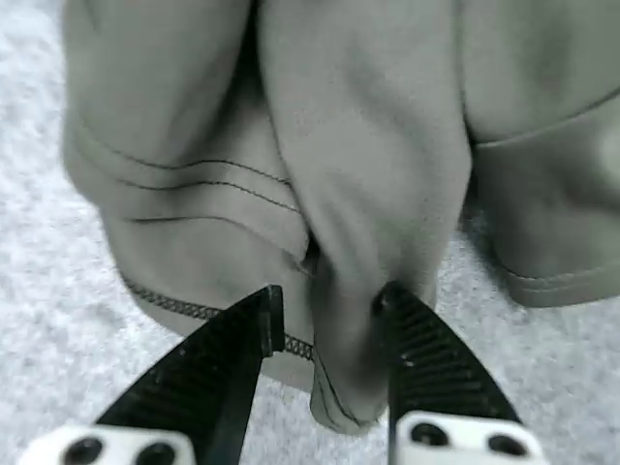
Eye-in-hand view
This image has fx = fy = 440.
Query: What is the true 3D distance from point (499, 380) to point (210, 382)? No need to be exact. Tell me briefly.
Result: The distance from point (499, 380) to point (210, 382) is 12 centimeters.
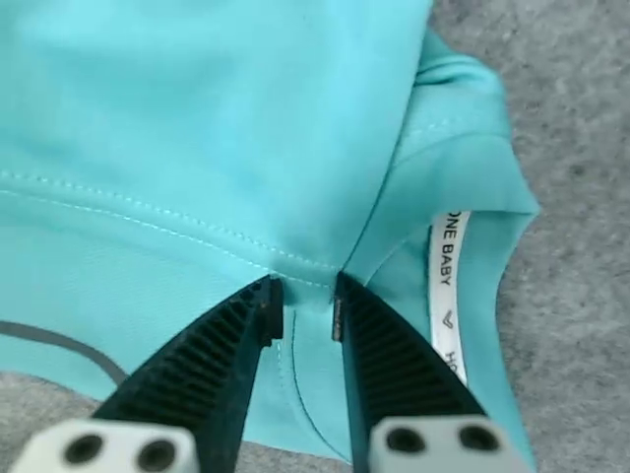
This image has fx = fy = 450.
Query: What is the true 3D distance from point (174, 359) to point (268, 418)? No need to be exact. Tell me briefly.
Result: The distance from point (174, 359) to point (268, 418) is 7 centimeters.
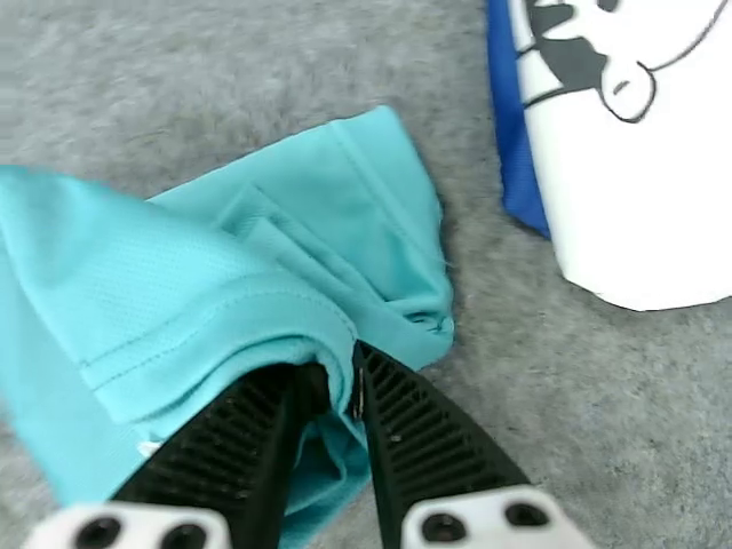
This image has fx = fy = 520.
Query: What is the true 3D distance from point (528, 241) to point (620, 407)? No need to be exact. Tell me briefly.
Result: The distance from point (528, 241) to point (620, 407) is 8 centimeters.
